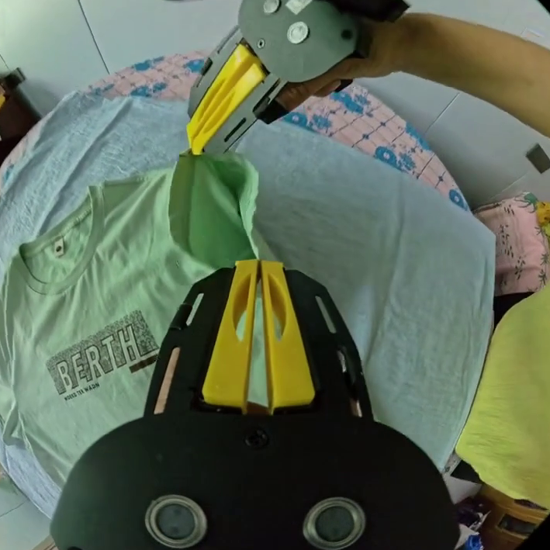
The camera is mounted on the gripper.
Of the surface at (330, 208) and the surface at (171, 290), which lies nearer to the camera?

surface at (171, 290)

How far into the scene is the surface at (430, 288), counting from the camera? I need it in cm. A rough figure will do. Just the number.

38

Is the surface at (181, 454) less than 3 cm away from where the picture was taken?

no

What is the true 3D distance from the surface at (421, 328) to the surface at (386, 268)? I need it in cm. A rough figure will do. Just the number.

14

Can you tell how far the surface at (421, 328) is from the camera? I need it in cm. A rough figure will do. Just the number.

36

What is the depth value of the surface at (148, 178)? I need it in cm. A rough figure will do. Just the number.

35

